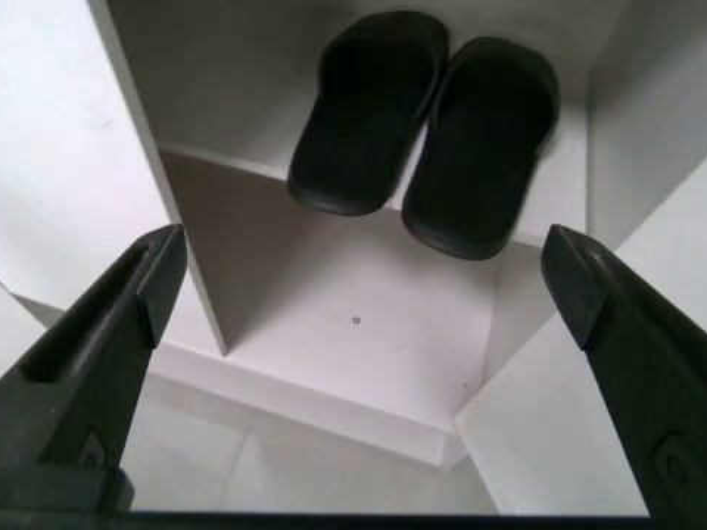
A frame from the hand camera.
distance camera to the spot at (11, 457) (millimetres): 63
depth at the spot at (492, 100) (millimetres): 364
distance between the spot at (644, 111) and the spot at (492, 100) (millimetres): 115
depth at the spot at (212, 464) (millimetres): 613
camera range gap the spot at (298, 432) over the spot at (695, 367) (millimetres): 557
the spot at (514, 184) distance from viewpoint (millimetres): 347
Euclidean distance the spot at (695, 367) to the spot at (514, 184) (millimetres): 280
